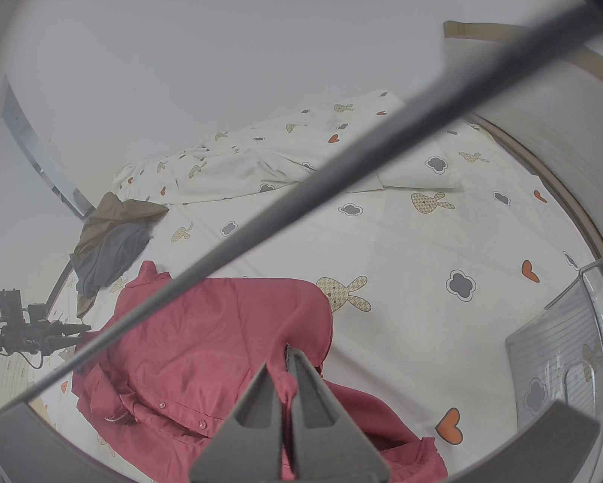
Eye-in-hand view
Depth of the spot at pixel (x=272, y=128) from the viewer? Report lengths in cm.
About 70.4 cm from the camera.
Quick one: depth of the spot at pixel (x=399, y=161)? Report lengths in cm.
About 35.4 cm from the camera.
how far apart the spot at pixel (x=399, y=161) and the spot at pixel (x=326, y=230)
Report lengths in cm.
It's about 20.4 cm.
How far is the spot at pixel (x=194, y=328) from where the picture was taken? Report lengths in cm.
It's roughly 26.2 cm from the lens.
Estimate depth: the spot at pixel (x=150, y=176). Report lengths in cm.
It's roughly 80.2 cm from the lens.
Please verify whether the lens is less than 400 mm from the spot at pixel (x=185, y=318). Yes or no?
Yes
